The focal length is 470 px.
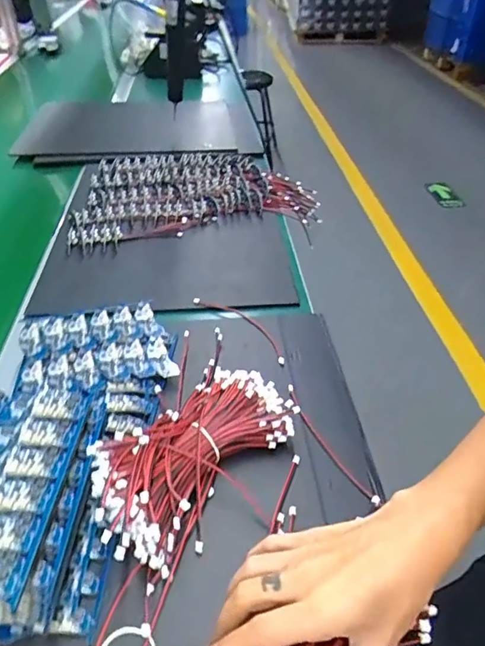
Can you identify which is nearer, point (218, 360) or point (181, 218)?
point (218, 360)

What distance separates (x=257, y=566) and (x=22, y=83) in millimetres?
2043

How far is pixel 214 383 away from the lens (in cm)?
49.7

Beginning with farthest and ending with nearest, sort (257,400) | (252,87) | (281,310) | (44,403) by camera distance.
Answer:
(252,87) → (281,310) → (257,400) → (44,403)

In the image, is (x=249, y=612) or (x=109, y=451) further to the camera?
(x=109, y=451)

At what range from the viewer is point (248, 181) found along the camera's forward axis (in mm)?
899

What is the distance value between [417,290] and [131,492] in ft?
6.423

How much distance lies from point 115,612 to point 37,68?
1993 mm

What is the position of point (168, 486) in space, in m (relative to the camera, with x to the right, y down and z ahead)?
(-0.060, 0.134, 0.386)

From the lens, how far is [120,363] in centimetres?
51.5

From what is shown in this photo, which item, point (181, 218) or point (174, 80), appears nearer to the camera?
point (181, 218)

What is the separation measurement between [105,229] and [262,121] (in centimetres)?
209.4

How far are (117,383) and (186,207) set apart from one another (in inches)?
16.80

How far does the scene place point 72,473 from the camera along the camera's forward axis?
0.365 m

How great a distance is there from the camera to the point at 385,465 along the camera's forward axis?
2.057 metres

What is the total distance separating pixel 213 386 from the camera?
495 millimetres

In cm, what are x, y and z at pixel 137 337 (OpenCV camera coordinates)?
(-12.5, 1.7, 56.2)

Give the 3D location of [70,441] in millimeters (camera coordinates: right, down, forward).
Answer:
(-133, 92, 366)

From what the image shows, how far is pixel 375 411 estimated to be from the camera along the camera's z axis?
2119mm

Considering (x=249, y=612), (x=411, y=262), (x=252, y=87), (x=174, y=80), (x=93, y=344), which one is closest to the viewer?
(x=249, y=612)

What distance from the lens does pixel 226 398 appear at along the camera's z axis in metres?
0.461

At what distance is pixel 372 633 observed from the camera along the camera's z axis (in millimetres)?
297

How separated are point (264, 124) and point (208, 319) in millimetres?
2345
